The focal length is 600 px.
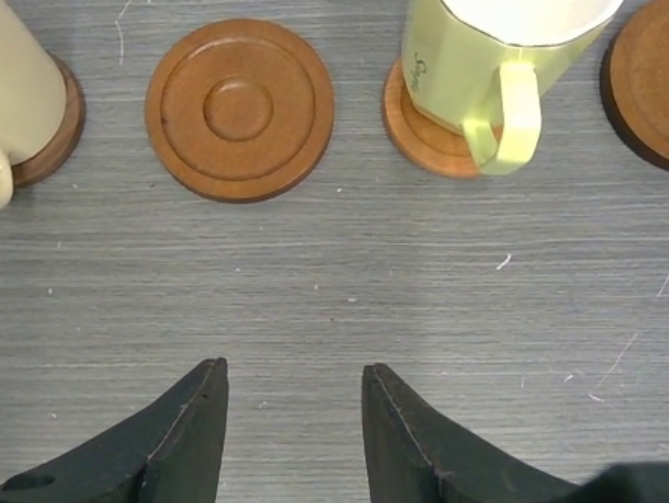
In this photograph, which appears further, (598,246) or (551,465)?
(598,246)

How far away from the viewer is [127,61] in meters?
0.361

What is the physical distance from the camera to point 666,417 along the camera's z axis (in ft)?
1.067

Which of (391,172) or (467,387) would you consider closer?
(467,387)

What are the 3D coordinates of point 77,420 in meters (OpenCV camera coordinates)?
(-0.142, 0.093, 0.314)

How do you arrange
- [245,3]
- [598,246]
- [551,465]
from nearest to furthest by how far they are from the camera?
[551,465] → [598,246] → [245,3]

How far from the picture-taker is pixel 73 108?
346 mm

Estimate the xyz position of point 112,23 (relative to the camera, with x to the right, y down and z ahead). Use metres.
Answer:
(-0.136, -0.139, 0.366)

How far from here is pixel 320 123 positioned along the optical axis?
34.5 cm

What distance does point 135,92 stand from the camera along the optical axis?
1.171 ft

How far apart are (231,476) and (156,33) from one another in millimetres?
265

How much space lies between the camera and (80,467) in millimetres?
75

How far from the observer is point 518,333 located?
1.092 feet

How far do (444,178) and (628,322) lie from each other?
13.0 centimetres

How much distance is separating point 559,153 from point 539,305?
0.091 meters

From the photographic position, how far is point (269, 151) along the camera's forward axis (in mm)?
342

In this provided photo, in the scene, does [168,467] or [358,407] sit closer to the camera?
[168,467]

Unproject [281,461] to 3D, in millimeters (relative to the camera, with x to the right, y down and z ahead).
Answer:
(-29, 114, 313)

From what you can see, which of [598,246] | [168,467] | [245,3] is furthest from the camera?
[245,3]

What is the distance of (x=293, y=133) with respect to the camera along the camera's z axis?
0.344 metres

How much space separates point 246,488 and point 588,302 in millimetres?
215

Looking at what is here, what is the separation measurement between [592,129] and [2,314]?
0.358 metres

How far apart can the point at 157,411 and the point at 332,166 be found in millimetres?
262
